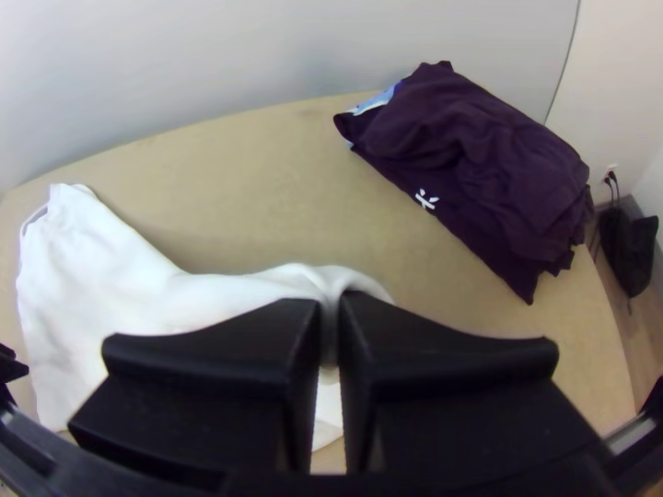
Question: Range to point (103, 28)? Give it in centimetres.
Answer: Approx. 32.1 cm.

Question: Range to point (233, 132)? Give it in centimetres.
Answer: Approx. 45.7 cm.

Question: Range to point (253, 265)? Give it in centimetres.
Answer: Approx. 33.9 cm.

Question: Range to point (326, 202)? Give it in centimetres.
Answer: Approx. 36.7 cm.

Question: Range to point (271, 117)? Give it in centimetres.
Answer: Approx. 46.4 cm.

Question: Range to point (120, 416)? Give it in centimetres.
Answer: Approx. 3.2 cm.

